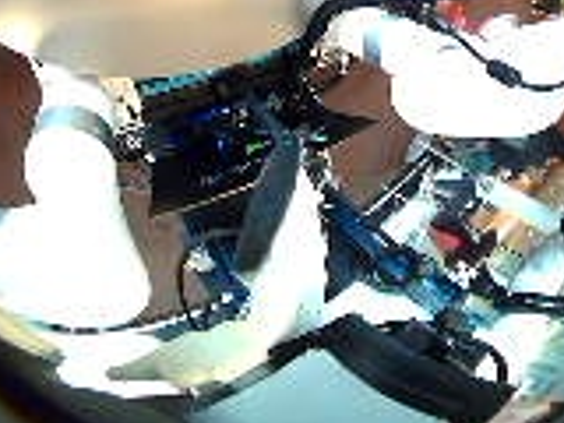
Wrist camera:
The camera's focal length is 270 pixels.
(1) Measured from the camera, is the spot at pixel column 174, row 103 farther than the spot at pixel column 103, row 65? Write 1 for yes and 0 for no.
Solution: 1
(2) i need the depth for the spot at pixel column 410, row 132
Roughly is fine. Say it as you would aloud.
Solution: two hundred seventy-five centimetres
(3) I want to know how far the spot at pixel column 174, row 181 is from the camera. Roughly is fine. Say it as you would aloud.
Solution: forty-three centimetres
(4) I want to know how far the spot at pixel column 435, row 44 is from the camera. Roughly is fine. Say it as you would aloud.
Solution: twenty-six centimetres
(5) From this vantage point, how far off is the spot at pixel column 336, row 135? Roughly is fine. Say it as you would aloud.
Solution: forty-three centimetres
(6) What distance is there between the spot at pixel column 103, row 65 and the spot at pixel column 435, row 44? Roughly is fine. Say it as you would aloud.
Solution: forty-one centimetres
(7) Report the depth value at the spot at pixel column 93, row 15. Roughly is fine. Say it as you would aloud.
Solution: twenty-one centimetres
